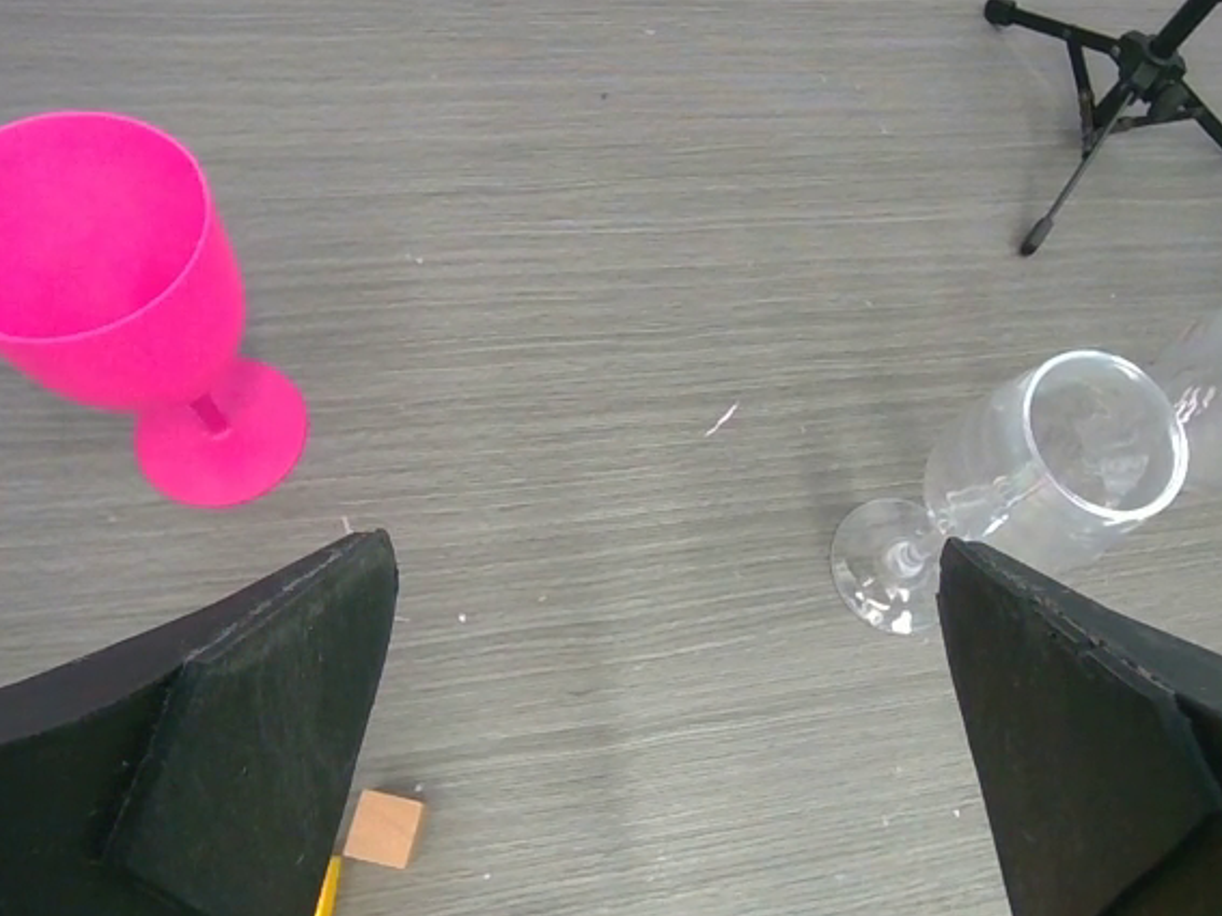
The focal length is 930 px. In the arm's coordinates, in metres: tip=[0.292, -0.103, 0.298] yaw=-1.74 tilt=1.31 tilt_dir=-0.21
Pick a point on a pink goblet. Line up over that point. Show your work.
Pink goblet: pixel (67, 244)
Where the gripper would land: (563, 755)
Error right in the image: about -0.189 m
Error up in the image: about 0.153 m
Image right, in the arm's axes = (cos(yaw), sin(yaw)) = (cos(-1.74), sin(-1.74)) = (-0.168, -0.986)
Image up, in the arm's axes = (-sin(yaw), cos(yaw)) = (0.986, -0.168)
Move = error right * image right + error up * image up = -0.189 * (-0.168, -0.986) + 0.153 * (0.986, -0.168) = (0.183, 0.161) m
Target = tip + move = (0.292, -0.103) + (0.183, 0.161) = (0.475, 0.058) m
Distance to move = sqrt(0.183^2 + 0.161^2) = 0.244 m
Lined up before moving (within 0.02 m)? 0.244 >= 0.02, so no
